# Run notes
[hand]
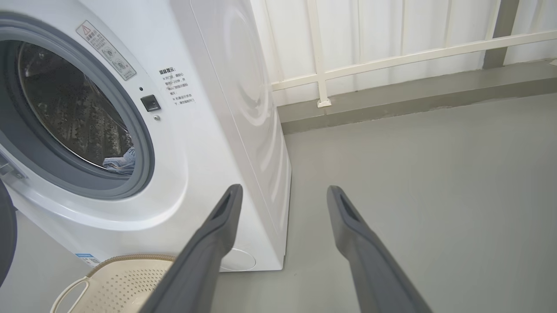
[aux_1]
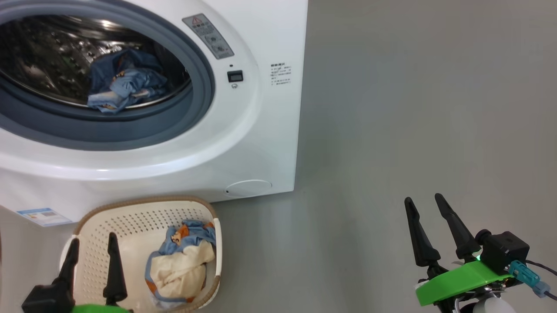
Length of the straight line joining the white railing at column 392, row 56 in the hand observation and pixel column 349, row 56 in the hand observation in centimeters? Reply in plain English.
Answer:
Going straight from the white railing at column 392, row 56 in the hand observation to pixel column 349, row 56 in the hand observation covers 19.6 cm.
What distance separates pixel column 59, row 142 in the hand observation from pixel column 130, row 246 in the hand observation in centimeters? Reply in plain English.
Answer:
Between pixel column 59, row 142 in the hand observation and pixel column 130, row 246 in the hand observation, the distance is 28.9 cm.
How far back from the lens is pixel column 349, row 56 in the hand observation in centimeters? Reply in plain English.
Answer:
From where the picture was taken, pixel column 349, row 56 in the hand observation is about 102.8 cm away.
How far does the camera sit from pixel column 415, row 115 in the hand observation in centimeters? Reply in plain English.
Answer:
In camera coordinates, pixel column 415, row 115 in the hand observation has a depth of 97.0 cm.
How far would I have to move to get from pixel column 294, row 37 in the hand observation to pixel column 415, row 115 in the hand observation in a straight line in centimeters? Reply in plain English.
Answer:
Measured point to point, pixel column 294, row 37 in the hand observation and pixel column 415, row 115 in the hand observation are 66.0 cm apart.
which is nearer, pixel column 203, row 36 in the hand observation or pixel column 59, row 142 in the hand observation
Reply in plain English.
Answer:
Looking at pixel column 203, row 36 in the hand observation and pixel column 59, row 142 in the hand observation, the camera sits closer to pixel column 203, row 36 in the hand observation.
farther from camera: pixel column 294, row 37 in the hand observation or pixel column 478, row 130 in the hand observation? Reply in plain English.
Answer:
Checking pixel column 294, row 37 in the hand observation against pixel column 478, row 130 in the hand observation, the farther from the camera turns out to be pixel column 294, row 37 in the hand observation.
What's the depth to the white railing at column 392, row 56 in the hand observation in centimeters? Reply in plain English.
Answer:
In camera coordinates, the white railing at column 392, row 56 in the hand observation has a depth of 100.7 cm.
